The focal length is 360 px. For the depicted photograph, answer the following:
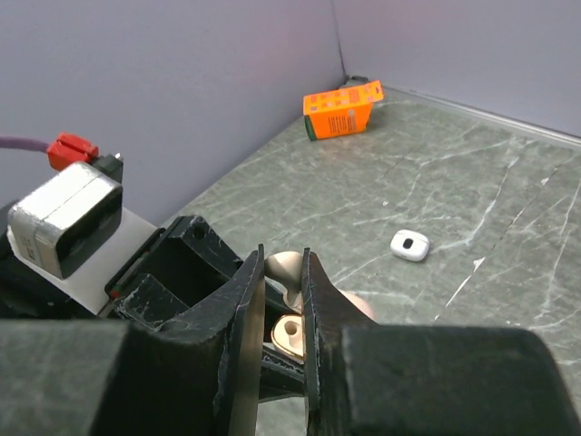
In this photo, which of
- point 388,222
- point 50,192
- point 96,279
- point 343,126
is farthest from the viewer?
point 343,126

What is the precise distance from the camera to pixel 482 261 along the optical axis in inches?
19.94

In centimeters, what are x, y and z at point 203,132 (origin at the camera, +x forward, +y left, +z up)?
(73.3, 19.2, 17.2)

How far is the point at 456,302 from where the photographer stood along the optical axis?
0.477 metres

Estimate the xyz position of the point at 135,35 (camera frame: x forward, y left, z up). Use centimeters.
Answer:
(57.0, 26.0, 29.0)

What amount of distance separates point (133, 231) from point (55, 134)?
18.58 inches

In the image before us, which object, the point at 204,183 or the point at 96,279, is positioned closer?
the point at 96,279

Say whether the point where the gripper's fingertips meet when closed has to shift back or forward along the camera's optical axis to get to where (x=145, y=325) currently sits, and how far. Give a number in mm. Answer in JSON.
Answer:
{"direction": "forward", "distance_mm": 21}

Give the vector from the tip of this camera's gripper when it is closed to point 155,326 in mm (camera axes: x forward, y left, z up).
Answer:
(23, 63, -35)

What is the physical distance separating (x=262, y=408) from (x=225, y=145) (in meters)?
0.531

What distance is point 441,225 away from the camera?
561 mm

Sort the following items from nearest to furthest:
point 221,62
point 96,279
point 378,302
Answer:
point 96,279
point 378,302
point 221,62

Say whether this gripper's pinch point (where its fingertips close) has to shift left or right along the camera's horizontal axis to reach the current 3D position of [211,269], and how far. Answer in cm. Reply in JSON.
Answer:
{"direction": "left", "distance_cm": 4.4}

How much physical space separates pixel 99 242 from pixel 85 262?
13mm

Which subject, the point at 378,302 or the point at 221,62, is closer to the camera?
the point at 378,302

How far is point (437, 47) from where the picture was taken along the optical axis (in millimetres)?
707

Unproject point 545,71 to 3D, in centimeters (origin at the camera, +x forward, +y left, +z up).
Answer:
(59.5, -41.8, 24.4)

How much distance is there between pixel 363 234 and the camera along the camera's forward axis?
58.6 cm

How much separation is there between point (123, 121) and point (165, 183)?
0.494ft

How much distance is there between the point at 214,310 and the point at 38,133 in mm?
606

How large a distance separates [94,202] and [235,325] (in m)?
0.117

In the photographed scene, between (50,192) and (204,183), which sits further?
(204,183)

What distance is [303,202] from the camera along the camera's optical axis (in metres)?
0.665

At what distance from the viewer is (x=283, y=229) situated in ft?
2.083

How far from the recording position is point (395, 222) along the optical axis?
586 millimetres

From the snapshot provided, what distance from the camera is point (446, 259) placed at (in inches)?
20.56

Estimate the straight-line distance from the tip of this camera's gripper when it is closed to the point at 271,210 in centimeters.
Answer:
52.6
